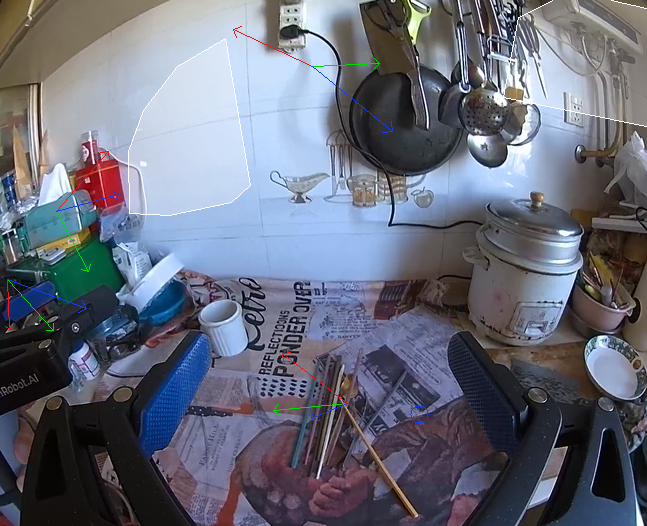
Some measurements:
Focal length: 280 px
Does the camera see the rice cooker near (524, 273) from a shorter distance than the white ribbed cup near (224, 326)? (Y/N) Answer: Y
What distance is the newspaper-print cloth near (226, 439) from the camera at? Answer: around 378 mm
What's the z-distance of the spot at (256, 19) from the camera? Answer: around 446 mm
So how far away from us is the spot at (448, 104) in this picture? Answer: around 441 mm
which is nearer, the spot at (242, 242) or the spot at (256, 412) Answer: the spot at (256, 412)
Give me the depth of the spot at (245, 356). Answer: around 558 mm
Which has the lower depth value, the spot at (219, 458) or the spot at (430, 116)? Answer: the spot at (219, 458)
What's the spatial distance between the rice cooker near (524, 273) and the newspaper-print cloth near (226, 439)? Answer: around 588 mm
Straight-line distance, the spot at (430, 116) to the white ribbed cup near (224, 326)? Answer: around 564 mm
